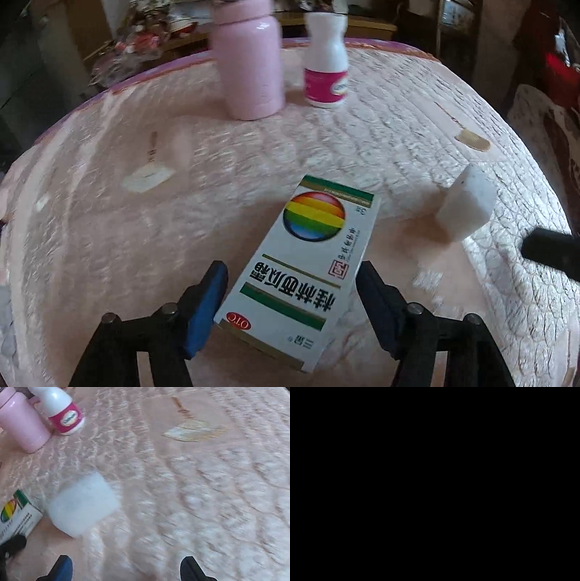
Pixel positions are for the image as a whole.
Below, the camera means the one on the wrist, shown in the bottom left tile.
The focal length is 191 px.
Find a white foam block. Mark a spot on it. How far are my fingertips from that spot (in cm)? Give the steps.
Where the fingertips would meet: at (125, 559), depth ≈ 12.9 cm
White foam block: at (83, 506), depth ≈ 15.9 cm
Forward = object depth - fingertip depth = 15.9 - 12.9 = 3.0 cm
Right of the fingertips ≈ -3.5 cm
Down from the fingertips ≈ -3.6 cm
Total distance = √(forward² + right² + down²) = √(3.0² + (-3.5)² + (-3.6)²) = 5.8 cm
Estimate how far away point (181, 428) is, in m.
0.207
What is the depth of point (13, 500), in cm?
21.8
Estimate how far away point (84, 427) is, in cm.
28.7
